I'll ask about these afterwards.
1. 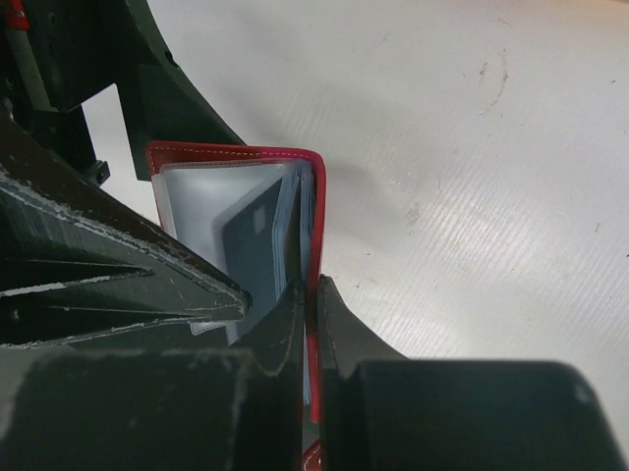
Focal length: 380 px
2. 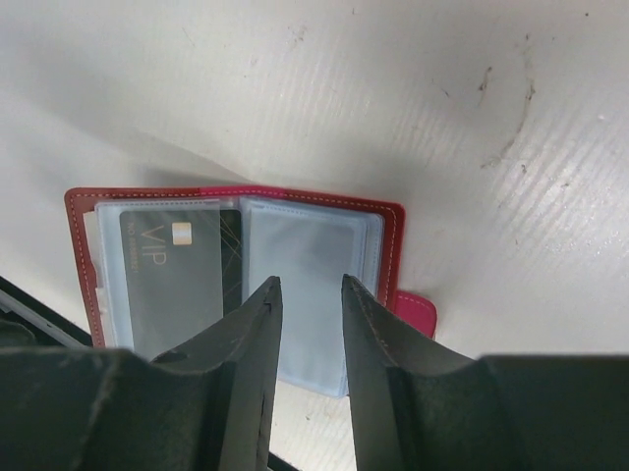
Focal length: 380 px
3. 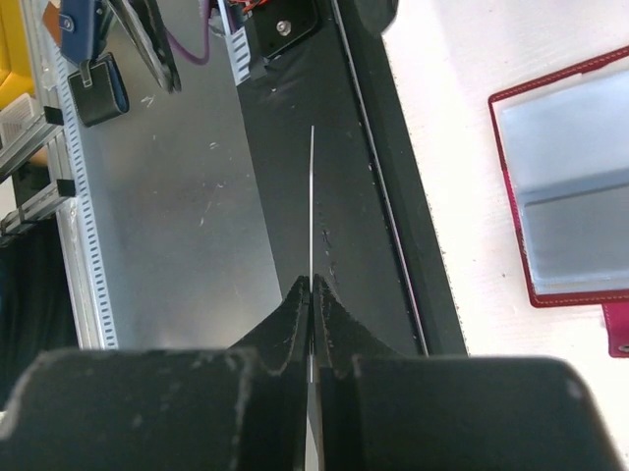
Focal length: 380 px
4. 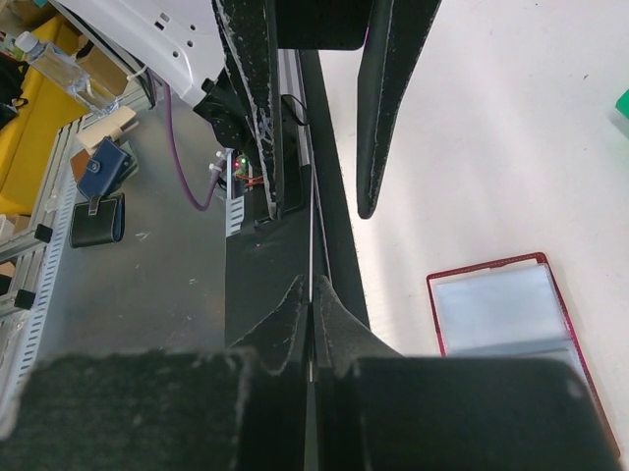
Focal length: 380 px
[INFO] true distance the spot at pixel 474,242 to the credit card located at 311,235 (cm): 17.5
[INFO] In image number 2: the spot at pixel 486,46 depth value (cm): 14.0
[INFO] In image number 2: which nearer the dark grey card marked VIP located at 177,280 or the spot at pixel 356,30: spot at pixel 356,30
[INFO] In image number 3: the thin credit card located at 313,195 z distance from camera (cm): 36.9
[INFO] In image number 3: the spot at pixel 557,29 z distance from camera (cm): 25.8
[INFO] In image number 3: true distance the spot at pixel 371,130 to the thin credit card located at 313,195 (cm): 8.1
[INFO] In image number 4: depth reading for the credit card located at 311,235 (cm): 44.3
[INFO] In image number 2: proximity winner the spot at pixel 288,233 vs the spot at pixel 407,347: spot at pixel 407,347
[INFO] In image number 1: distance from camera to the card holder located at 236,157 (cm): 18.9
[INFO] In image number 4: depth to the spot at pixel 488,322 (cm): 32.1
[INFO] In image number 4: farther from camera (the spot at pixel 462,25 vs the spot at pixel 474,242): spot at pixel 462,25
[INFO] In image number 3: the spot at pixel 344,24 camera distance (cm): 34.9
